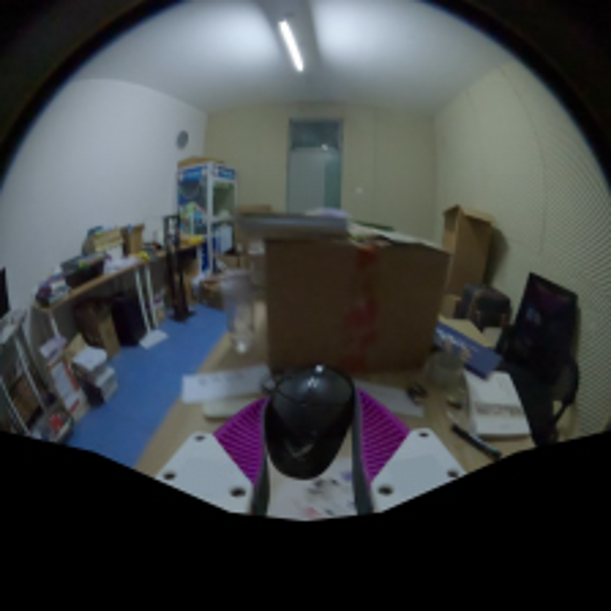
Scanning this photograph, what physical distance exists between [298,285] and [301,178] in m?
3.539

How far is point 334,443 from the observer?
11.6 cm

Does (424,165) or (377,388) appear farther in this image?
(424,165)

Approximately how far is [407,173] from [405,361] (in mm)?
3683

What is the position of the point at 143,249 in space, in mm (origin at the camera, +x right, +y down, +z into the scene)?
(-1745, -593, 2070)

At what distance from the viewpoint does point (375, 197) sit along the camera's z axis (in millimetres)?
3365

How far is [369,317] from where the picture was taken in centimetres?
50.6

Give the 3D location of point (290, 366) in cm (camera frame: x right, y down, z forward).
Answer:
(-3.7, 14.8, 55.7)

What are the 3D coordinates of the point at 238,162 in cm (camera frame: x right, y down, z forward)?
(-114.2, -242.0, 341.4)

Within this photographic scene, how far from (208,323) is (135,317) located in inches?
31.79

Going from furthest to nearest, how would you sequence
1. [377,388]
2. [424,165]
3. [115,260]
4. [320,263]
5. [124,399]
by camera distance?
[424,165] → [115,260] → [124,399] → [377,388] → [320,263]

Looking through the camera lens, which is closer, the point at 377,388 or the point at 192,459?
the point at 192,459

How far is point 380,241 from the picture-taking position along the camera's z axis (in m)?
0.468

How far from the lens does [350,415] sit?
12.3cm

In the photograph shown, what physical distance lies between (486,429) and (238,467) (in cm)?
51.1

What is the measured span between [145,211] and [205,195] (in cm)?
92.0

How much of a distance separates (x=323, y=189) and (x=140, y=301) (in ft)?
9.845

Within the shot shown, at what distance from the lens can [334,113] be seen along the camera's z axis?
2949mm

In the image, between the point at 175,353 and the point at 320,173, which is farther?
the point at 320,173

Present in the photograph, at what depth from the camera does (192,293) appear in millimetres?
2787

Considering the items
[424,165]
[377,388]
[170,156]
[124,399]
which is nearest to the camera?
[377,388]

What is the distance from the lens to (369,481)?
0.064m

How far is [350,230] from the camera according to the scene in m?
0.516
